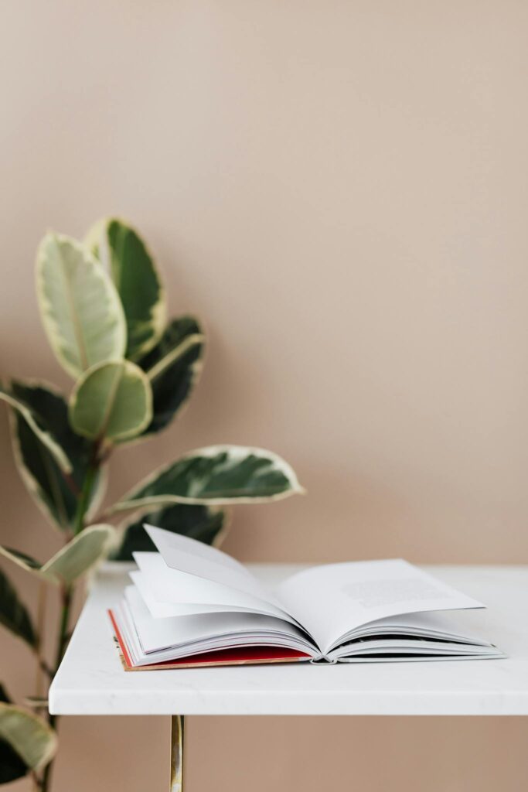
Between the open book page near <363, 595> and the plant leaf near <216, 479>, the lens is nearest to the open book page.
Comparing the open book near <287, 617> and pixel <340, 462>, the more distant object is pixel <340, 462>.
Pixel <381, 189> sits 129 cm from the camera.
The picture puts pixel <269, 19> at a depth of 127 cm.
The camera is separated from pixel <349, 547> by 130 cm.
